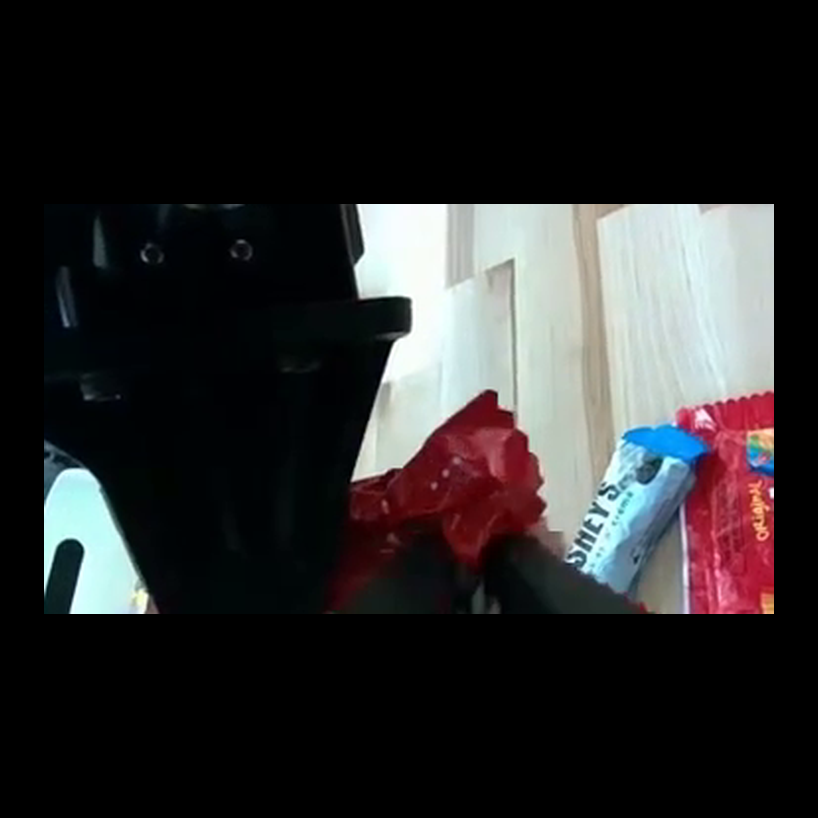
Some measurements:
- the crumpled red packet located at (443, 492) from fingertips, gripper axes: Left by 0.004 meters, up by 0.012 meters and forward by 0.002 meters
